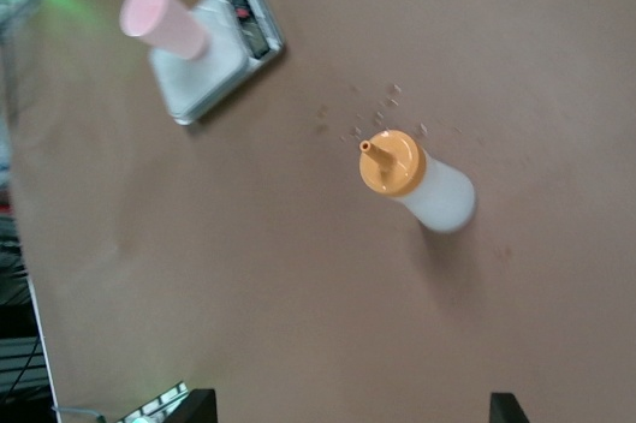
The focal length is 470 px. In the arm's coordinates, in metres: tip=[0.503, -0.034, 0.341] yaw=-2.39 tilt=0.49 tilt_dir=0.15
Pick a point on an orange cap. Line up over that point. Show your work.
Orange cap: at (391, 155)
Going straight down, the gripper lands at: (510, 335)
Gap right in the image ≈ -0.062 m
Gap up in the image ≈ 0.154 m
Image right, in the arm's axes = (cos(yaw), sin(yaw)) = (cos(-2.39), sin(-2.39)) = (-0.731, -0.683)
Image up, in the arm's axes = (-sin(yaw), cos(yaw)) = (0.683, -0.731)
Move = gap right · image right + gap up · image up = -0.062 · (-0.731, -0.683) + 0.154 · (0.683, -0.731) = (0.151, -0.070) m
Goal = tip + move = (0.503, -0.034) + (0.151, -0.070) = (0.654, -0.104) m
Length of the move = √(0.151² + (-0.070)²) = 0.166 m
Lined up before moving (within 0.02 m)? 0.166 ≥ 0.02, so no
